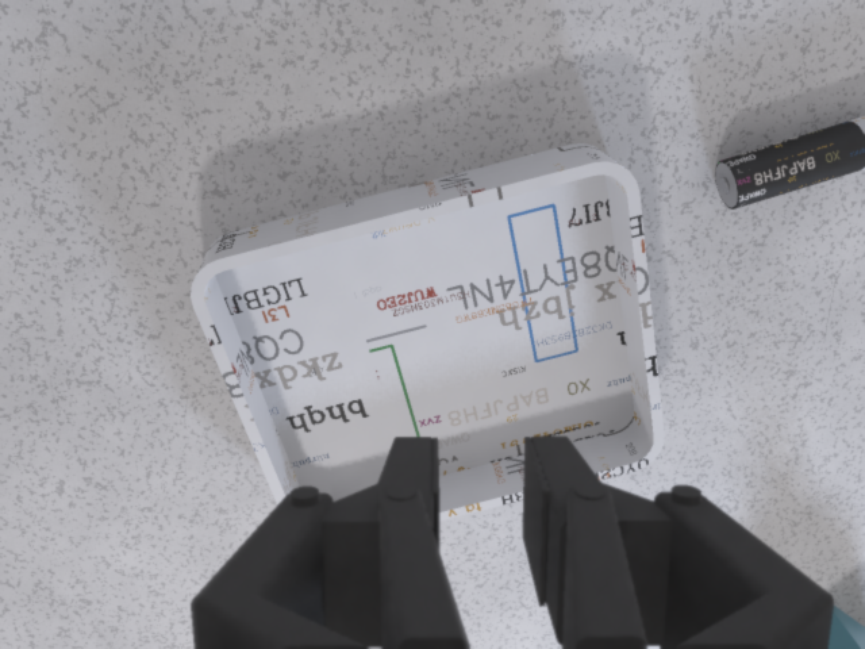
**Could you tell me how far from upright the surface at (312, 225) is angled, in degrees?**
0

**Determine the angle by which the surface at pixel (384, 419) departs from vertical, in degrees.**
90

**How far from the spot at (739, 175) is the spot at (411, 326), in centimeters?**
14.8

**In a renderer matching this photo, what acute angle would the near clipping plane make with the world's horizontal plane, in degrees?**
27

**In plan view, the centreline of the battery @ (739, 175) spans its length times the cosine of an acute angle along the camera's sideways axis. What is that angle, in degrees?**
16

